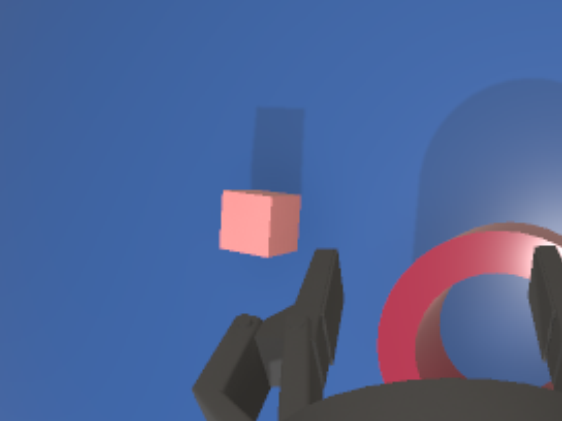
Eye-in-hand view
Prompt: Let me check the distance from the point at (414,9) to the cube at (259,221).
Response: 5.7 inches

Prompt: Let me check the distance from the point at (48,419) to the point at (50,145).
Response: 10.3 inches

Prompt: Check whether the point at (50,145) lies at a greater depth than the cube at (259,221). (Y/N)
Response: Y

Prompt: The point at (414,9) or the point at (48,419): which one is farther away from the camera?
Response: The point at (48,419) is farther.

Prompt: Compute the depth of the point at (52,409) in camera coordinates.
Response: About 18.5 inches.

